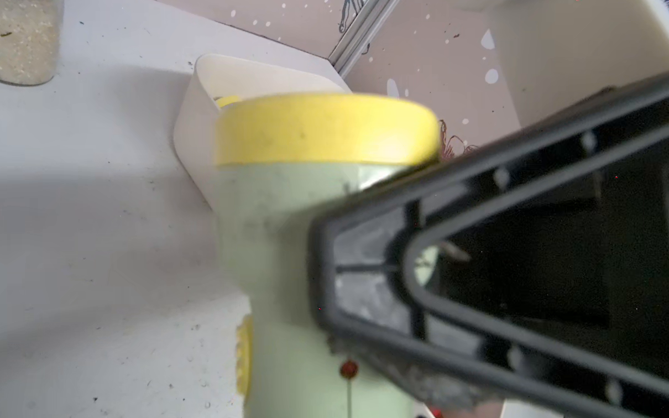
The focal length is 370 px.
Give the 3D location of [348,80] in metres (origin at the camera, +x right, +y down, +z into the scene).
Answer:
(0.031, -0.276, 0.870)

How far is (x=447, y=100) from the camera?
2.428 ft

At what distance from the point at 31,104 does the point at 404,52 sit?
0.67 metres

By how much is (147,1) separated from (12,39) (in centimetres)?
26.5

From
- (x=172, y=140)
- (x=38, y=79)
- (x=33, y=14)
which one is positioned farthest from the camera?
(x=172, y=140)

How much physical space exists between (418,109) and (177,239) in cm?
25.5

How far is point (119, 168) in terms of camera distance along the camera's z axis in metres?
0.29

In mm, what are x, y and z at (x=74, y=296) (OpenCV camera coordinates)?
(-153, 48, 213)

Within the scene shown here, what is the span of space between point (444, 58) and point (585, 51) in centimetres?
68.8

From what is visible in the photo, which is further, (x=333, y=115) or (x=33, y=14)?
(x=33, y=14)

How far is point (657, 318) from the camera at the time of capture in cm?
6.6

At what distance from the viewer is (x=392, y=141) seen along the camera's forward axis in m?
0.07

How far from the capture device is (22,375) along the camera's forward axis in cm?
17.7

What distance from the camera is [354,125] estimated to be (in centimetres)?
6.6

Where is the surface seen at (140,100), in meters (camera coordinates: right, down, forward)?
(-0.185, -0.096, 0.353)

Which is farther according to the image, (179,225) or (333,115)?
(179,225)

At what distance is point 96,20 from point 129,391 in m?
0.36

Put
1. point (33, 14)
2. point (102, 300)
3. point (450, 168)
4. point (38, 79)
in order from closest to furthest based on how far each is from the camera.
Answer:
point (450, 168) < point (102, 300) < point (33, 14) < point (38, 79)

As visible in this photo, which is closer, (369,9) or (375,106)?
(375,106)

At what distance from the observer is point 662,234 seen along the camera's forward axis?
2.54 inches

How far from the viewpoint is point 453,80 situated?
729 millimetres

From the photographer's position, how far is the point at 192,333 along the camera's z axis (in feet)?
0.81

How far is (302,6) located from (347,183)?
73.0 centimetres
